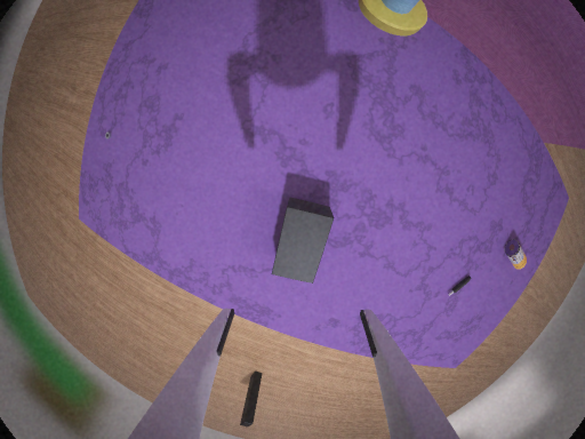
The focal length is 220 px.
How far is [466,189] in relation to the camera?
239 mm

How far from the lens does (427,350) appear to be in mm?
345

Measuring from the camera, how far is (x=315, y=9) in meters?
0.180

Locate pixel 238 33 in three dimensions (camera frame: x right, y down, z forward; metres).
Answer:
(-0.066, -0.226, 0.195)

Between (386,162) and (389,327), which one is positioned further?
(389,327)

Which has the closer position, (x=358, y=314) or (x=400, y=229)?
(x=400, y=229)

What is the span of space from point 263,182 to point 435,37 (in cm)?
31.1

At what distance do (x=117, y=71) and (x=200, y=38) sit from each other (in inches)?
6.05

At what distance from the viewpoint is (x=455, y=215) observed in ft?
0.828

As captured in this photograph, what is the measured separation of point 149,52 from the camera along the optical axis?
0.653 ft

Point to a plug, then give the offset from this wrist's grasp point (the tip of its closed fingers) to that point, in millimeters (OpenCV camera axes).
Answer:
(459, 285), offset (276, 48, 146)

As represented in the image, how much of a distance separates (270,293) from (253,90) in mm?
269

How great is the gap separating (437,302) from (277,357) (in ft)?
5.092

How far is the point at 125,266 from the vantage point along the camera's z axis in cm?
130.9

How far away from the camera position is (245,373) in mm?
1604

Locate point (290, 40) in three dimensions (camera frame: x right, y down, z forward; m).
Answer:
(-0.002, -0.209, 0.197)

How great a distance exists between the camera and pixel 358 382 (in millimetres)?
1591

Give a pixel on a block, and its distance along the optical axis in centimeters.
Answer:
(302, 240), 22.9 centimeters

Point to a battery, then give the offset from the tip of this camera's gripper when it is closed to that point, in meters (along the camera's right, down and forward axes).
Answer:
(515, 254), offset (0.378, -0.002, 0.098)

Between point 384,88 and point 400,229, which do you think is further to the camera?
point 400,229
